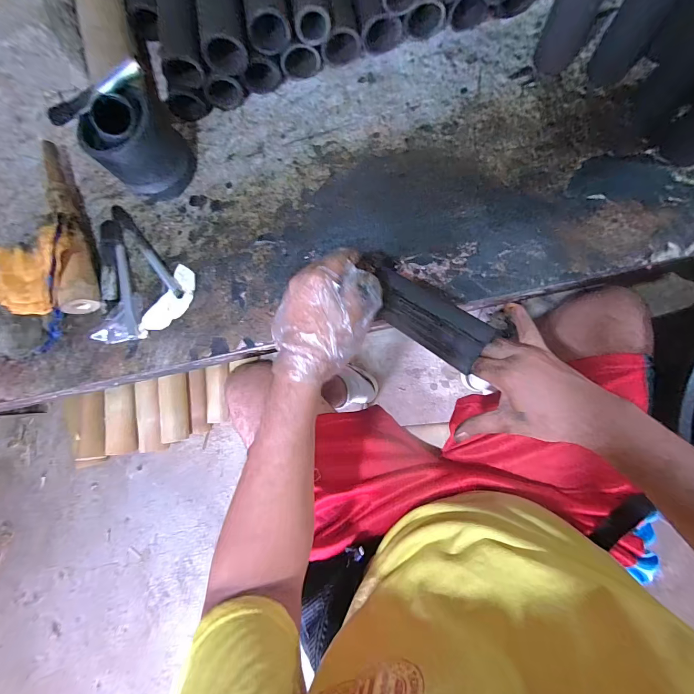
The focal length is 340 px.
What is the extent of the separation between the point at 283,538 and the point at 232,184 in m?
0.470

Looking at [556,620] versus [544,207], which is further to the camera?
[544,207]

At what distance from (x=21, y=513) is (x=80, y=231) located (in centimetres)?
112.6

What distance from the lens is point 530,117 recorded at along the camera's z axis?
44.7cm

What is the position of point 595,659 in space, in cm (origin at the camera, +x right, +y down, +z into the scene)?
(14.7, 18.4, 20.1)

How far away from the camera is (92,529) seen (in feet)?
3.434

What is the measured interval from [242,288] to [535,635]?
0.464m

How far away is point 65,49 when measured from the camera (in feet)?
1.624

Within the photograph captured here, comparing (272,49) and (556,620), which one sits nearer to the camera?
(556,620)

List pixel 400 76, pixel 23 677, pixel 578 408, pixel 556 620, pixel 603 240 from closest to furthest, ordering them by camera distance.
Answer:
1. pixel 556 620
2. pixel 578 408
3. pixel 603 240
4. pixel 400 76
5. pixel 23 677

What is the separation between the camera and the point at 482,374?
33.2cm

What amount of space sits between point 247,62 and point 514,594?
0.659 metres

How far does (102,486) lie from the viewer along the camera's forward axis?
105.3 cm

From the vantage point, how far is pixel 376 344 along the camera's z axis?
3.165 feet

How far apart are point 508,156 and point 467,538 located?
46.1 centimetres

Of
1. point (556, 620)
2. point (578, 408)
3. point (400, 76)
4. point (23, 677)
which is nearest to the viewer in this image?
point (556, 620)

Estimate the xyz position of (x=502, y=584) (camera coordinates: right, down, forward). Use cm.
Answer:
(12.7, 19.3, 27.6)

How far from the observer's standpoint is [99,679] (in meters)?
1.004

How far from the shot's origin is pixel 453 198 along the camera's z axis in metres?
0.454

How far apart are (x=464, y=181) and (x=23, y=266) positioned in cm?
62.7

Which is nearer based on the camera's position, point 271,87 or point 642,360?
point 642,360

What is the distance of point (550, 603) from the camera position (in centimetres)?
24.8

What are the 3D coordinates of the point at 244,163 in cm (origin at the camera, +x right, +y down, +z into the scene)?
(-15.1, -27.1, 50.3)
